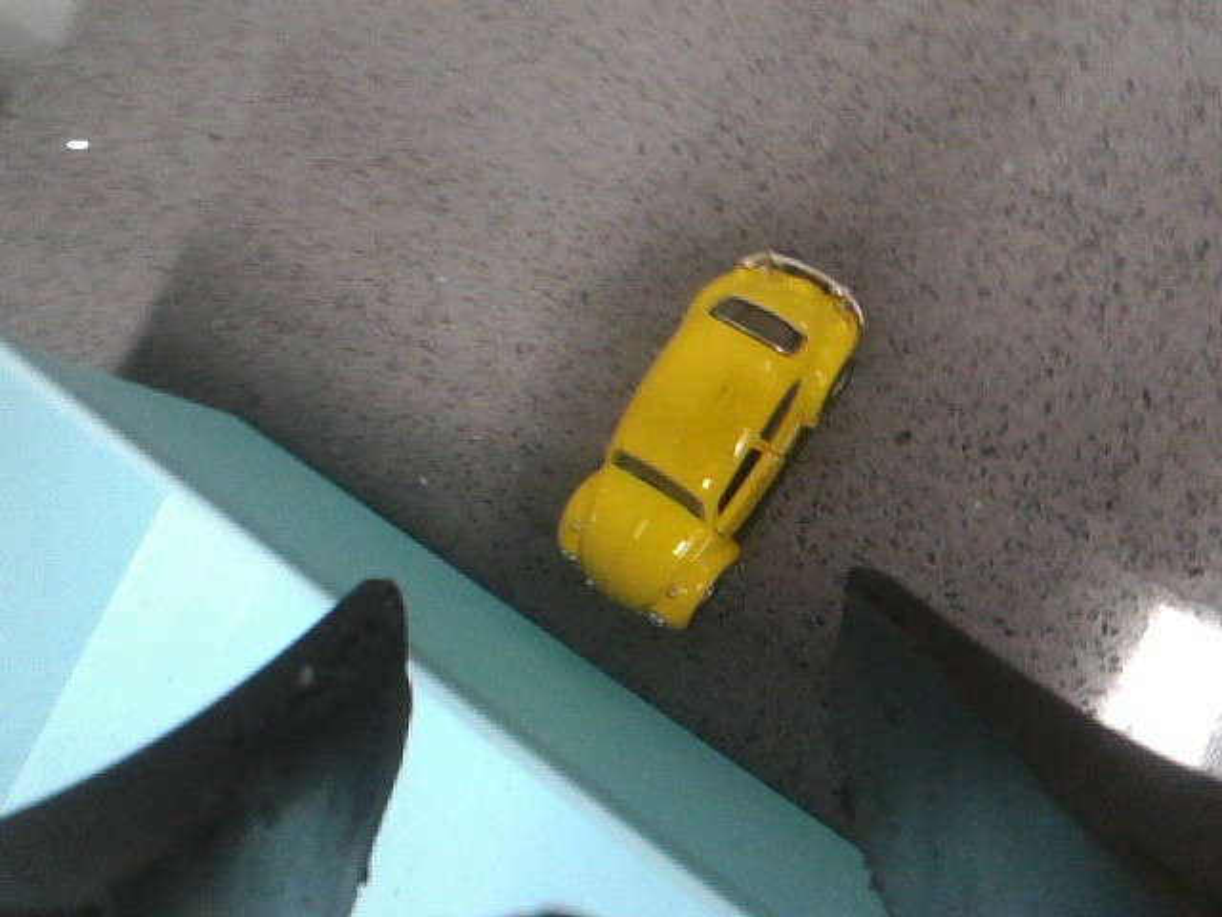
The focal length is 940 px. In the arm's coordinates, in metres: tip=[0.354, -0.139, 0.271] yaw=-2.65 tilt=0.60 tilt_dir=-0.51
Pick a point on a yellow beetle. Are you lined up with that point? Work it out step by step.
Yellow beetle: at (753, 363)
Spot straight below the gripper: (785, 616)
Error right in the image ≈ -0.004 m
Error up in the image ≈ 0.063 m
Image right, in the arm's axes = (cos(yaw), sin(yaw)) = (cos(-2.65), sin(-2.65)) = (-0.882, -0.472)
Image up, in the arm's axes = (-sin(yaw), cos(yaw)) = (0.472, -0.882)
Move = error right × image right + error up × image up = -0.004 × (-0.882, -0.472) + 0.063 × (0.472, -0.882) = (0.033, -0.054) m
Goal = tip + move = (0.354, -0.139) + (0.033, -0.054) = (0.387, -0.193) m
Length of the move = √(0.033² + (-0.054)²) = 0.063 m
Lined up (within 0.02 m)? 0.063 ≥ 0.02, so no
